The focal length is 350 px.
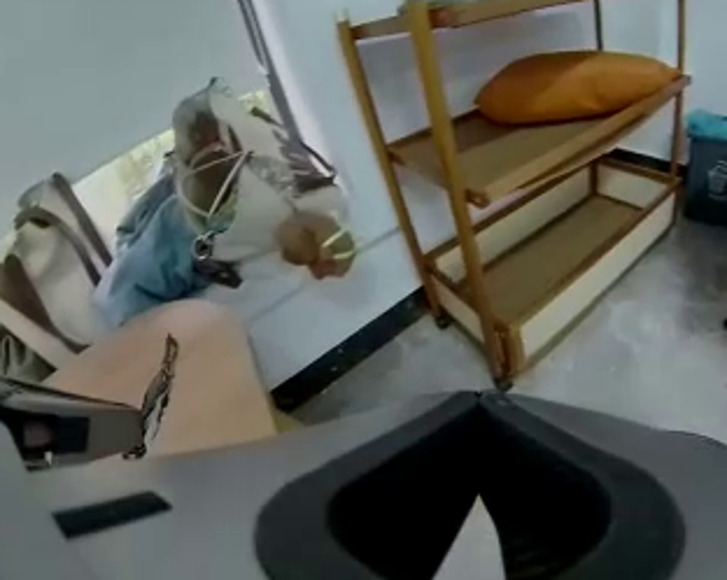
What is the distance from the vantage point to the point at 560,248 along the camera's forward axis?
829mm

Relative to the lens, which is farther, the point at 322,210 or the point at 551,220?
the point at 551,220

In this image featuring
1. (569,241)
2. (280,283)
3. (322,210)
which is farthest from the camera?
(569,241)

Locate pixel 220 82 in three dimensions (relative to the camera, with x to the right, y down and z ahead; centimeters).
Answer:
(-26.4, -33.6, 55.4)

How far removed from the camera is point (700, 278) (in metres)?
0.61

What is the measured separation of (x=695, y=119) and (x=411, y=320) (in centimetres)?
96.2

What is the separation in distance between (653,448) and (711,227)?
3.648ft

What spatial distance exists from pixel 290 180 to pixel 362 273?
295 mm

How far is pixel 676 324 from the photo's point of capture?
57.8 centimetres

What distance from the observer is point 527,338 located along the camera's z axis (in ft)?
1.99

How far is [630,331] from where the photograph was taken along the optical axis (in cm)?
62.9

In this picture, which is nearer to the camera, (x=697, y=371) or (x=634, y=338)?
(x=697, y=371)

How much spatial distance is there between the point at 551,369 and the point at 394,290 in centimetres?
39.0

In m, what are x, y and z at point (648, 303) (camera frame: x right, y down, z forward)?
(0.645, 0.059, 0.644)

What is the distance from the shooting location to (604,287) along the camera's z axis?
2.172 feet

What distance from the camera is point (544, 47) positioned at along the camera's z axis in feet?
2.11

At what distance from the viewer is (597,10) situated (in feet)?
1.83

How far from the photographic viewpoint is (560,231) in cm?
86.7

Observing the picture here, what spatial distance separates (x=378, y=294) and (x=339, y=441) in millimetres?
728

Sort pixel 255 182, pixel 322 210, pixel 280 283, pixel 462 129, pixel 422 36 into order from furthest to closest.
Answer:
1. pixel 280 283
2. pixel 462 129
3. pixel 322 210
4. pixel 255 182
5. pixel 422 36

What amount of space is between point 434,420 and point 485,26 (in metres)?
0.79

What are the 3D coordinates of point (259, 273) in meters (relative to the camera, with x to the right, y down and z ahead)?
(-0.184, -0.026, 0.650)

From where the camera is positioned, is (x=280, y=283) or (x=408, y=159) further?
(x=280, y=283)
